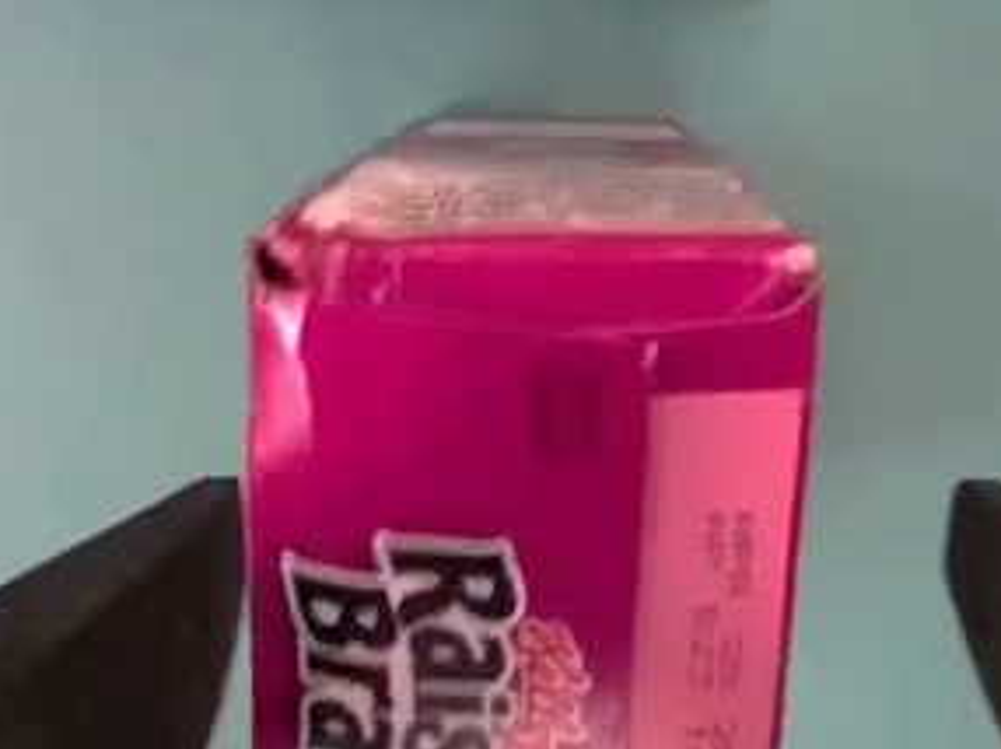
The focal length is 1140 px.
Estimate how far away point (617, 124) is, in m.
0.18
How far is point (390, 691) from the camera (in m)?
0.08
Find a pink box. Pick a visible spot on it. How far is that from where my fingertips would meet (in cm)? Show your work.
Where the fingertips would meet: at (605, 527), depth: about 11.0 cm
Pink box: at (533, 288), depth: about 7.5 cm
Ahead = object depth - fingertip depth = 7.5 - 11.0 = -3.5 cm
Right of the fingertips: about -0.8 cm
Down from the fingertips: about -2.2 cm
Straight-line distance = sqrt(ahead^2 + right^2 + down^2) = sqrt((-3.5)^2 + (-0.8)^2 + (-2.2)^2) = 4.2 cm
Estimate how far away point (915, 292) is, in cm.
18.9
